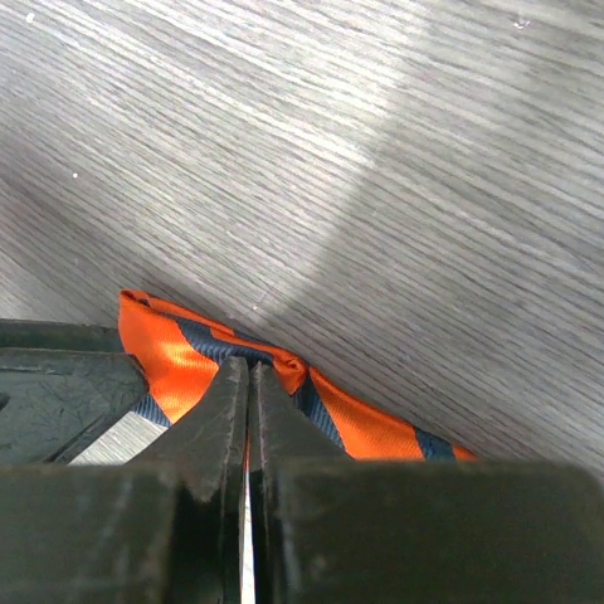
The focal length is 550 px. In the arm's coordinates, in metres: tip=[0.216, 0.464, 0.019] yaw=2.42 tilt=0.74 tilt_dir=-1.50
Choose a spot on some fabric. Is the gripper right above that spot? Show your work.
Fabric: pixel (179, 345)
Where the gripper would land: (265, 362)
Offset right in the picture ≈ -0.019 m
Offset up in the picture ≈ 0.007 m
Picture right, in the arm's axes = (cos(yaw), sin(yaw)) = (cos(2.42), sin(2.42)) = (-0.751, 0.661)
Picture up, in the arm's axes = (-sin(yaw), cos(yaw)) = (-0.661, -0.751)
Move = offset right × picture right + offset up × picture up = -0.019 × (-0.751, 0.661) + 0.007 × (-0.661, -0.751) = (0.010, -0.018) m
Goal = tip + move = (0.216, 0.464) + (0.010, -0.018) = (0.226, 0.446) m
Length of the move = √(0.010² + (-0.018)²) = 0.021 m
Lined up (within 0.02 m)? 0.021 ≥ 0.02, so no
